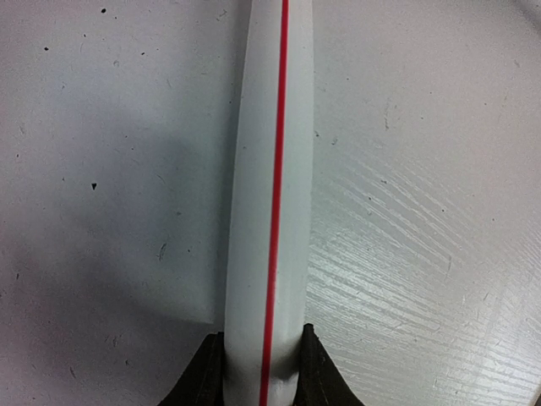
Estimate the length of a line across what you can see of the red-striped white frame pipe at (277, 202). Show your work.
Real span ≈ 2.7 cm
Edges: (232, 200), (309, 205)
Apparent span = sqrt((309 - 232)^2 + (205 - 200)^2) = 77 px
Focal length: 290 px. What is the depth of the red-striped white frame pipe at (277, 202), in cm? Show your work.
Distance = focal length * real span / apparent span = 290 * 2.7 / 77 = 10.2 cm
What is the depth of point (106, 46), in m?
0.107
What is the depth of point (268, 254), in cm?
9.3
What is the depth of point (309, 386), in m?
0.061
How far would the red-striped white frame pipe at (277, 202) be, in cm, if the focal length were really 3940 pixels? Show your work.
Distance = focal length * real span / apparent span = 3940 * 2.7 / 77 = 138.2 cm
